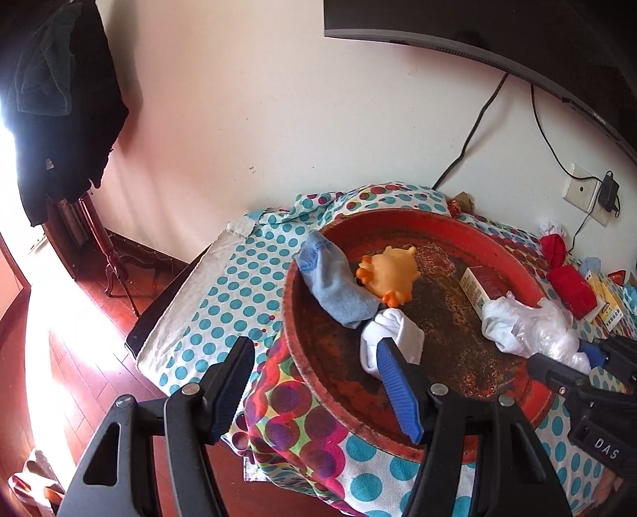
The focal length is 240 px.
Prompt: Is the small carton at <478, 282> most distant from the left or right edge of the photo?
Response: left

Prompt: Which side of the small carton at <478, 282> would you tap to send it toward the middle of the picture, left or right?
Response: right

